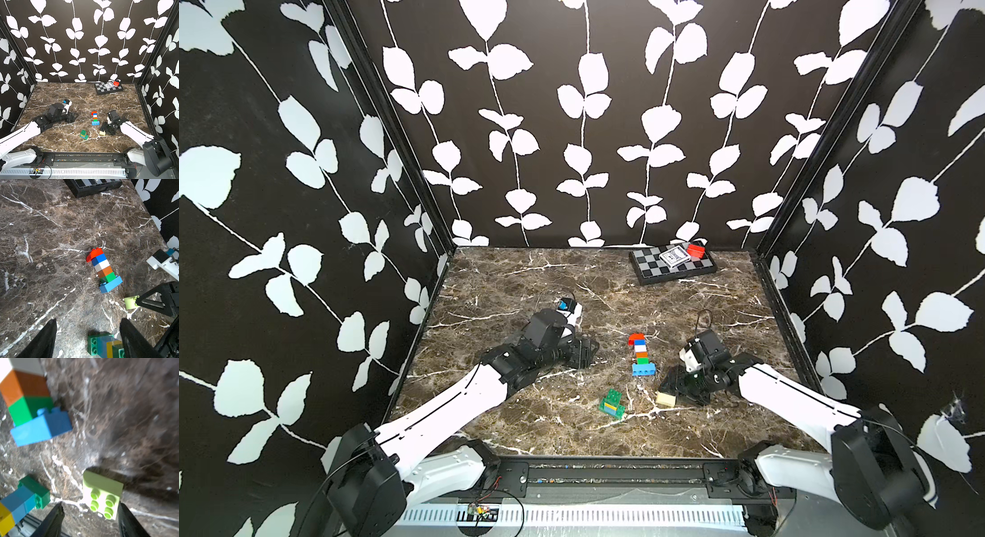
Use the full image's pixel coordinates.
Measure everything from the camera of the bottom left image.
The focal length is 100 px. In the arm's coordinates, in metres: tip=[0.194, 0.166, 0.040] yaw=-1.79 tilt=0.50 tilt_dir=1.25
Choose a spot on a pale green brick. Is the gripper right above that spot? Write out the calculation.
Pale green brick: pixel (102, 487)
Spot straight below the gripper: (94, 498)
Offset right in the image ≈ 0.005 m
Offset up in the image ≈ 0.009 m
Image right, in the arm's axes = (cos(yaw), sin(yaw)) = (cos(-1.79), sin(-1.79)) = (-0.217, -0.976)
Image up, in the arm's axes = (-sin(yaw), cos(yaw)) = (0.976, -0.217)
Move = offset right * image right + offset up * image up = 0.005 * (-0.217, -0.976) + 0.009 * (0.976, -0.217) = (0.008, -0.007) m
Goal = tip + move = (0.194, 0.166) + (0.008, -0.007) = (0.202, 0.159) m
Distance to move = sqrt(0.008^2 + (-0.007)^2) = 0.011 m
Lined up (within 0.02 m)? 0.011 < 0.02, so yes
